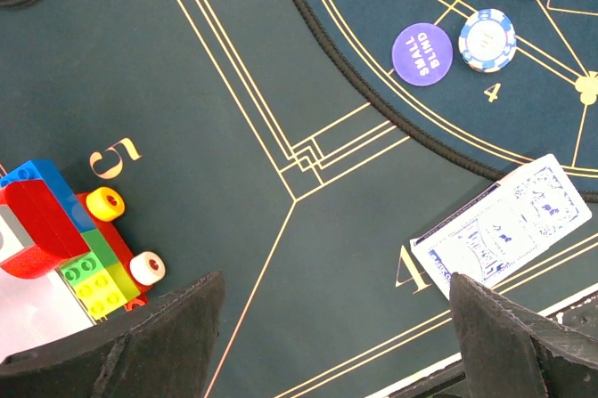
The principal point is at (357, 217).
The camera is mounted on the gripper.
quick one: x, y, z of the blue-and-white striped chip from the camera in cm? axes x right, y down, z forward. [9.7, -13.2, 28.2]
Locate the purple button disc in 3D relative to the camera. Output x, y, z in cm, where the axes are x right, y down, z forward. [5.1, -12.7, 29.9]
